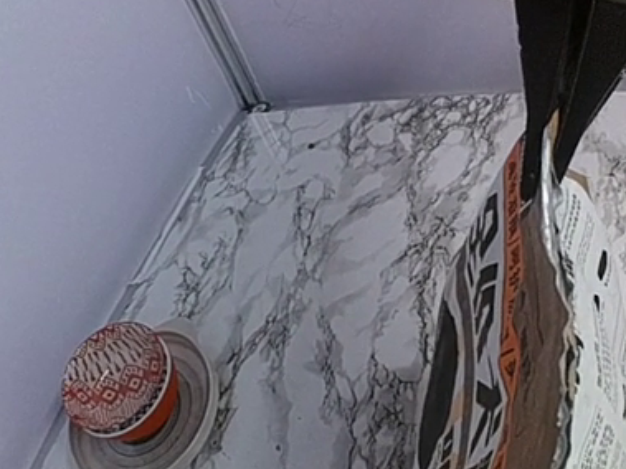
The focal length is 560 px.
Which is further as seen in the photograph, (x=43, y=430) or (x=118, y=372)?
(x=43, y=430)

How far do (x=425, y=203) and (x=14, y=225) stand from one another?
0.47 meters

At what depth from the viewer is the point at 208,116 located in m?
0.88

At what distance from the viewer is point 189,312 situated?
2.087ft

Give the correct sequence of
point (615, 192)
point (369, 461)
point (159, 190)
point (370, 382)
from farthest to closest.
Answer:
1. point (159, 190)
2. point (615, 192)
3. point (370, 382)
4. point (369, 461)

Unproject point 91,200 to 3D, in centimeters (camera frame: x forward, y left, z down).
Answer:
(67.7, 28.3, -4.4)

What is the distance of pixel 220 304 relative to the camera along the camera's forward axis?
0.63m

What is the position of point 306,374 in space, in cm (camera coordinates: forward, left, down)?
(52.2, 0.7, 13.3)

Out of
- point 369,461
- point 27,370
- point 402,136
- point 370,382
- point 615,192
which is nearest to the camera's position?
point 369,461

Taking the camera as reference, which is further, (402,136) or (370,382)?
(402,136)

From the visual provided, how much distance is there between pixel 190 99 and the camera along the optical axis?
2.760 feet

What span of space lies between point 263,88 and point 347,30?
20.5cm

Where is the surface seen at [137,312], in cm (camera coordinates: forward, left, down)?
(66.9, 21.9, 9.6)

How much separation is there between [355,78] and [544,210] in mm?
727

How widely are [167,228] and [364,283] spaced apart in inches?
12.85

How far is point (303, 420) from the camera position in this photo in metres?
0.49

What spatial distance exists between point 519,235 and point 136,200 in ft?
2.10

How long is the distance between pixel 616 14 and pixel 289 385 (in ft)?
1.46

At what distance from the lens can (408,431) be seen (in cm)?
44.5

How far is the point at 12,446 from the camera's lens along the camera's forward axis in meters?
0.56

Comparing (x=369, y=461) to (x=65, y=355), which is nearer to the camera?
(x=369, y=461)

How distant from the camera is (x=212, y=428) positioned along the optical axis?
51.5cm

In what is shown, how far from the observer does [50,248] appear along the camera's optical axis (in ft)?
2.04
